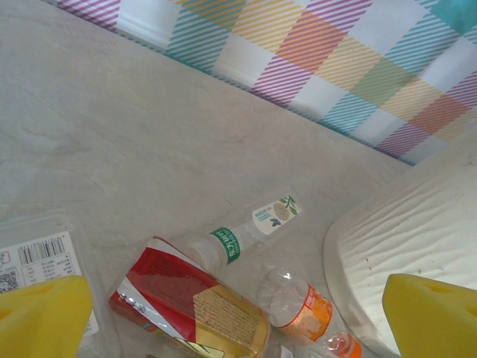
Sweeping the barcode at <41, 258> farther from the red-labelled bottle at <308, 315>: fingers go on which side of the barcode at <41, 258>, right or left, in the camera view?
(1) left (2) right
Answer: (2) right
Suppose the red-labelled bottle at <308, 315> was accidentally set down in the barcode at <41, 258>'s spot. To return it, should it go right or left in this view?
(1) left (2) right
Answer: (2) right
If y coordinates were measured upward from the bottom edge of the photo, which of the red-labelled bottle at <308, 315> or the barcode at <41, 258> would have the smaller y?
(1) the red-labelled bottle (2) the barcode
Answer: (1) the red-labelled bottle
